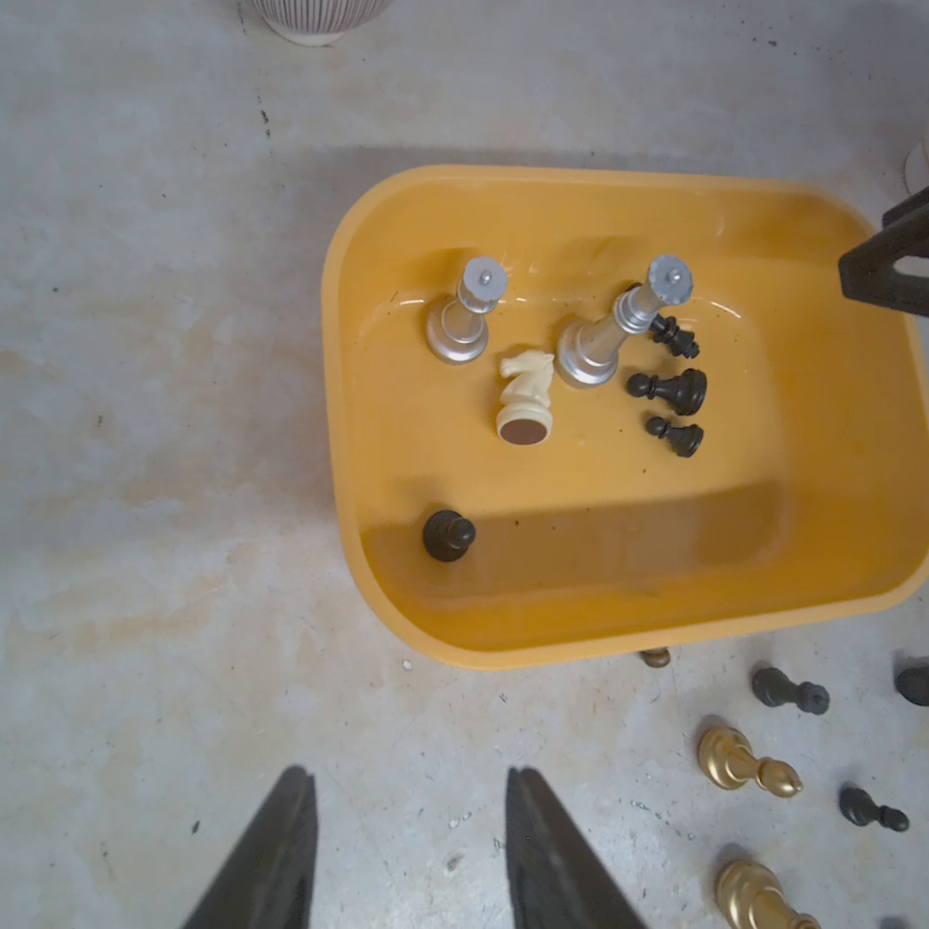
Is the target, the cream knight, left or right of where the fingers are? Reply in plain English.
Pretty sure it's right.
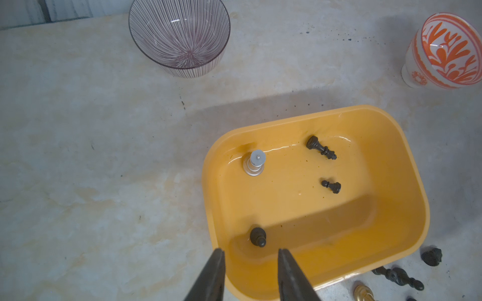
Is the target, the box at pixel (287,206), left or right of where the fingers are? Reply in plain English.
Pretty sure it's right.
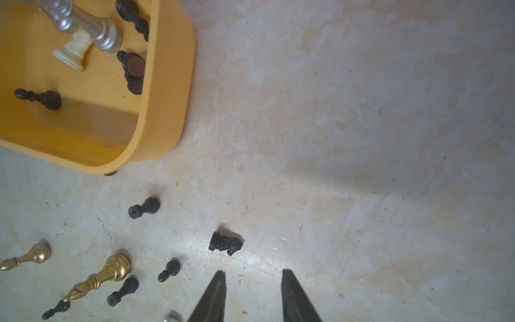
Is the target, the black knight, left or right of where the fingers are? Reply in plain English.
Pretty sure it's left.
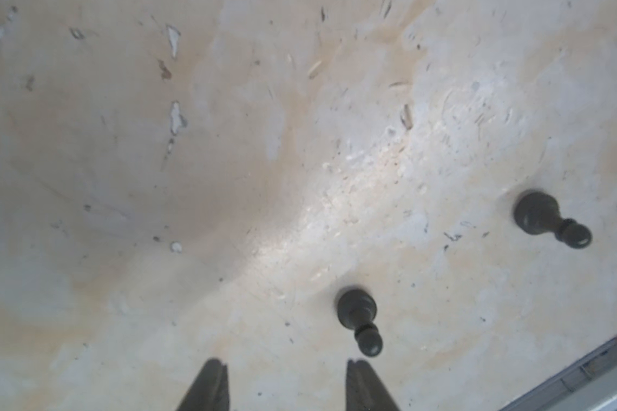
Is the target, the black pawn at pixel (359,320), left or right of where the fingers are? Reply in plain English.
Pretty sure it's right.
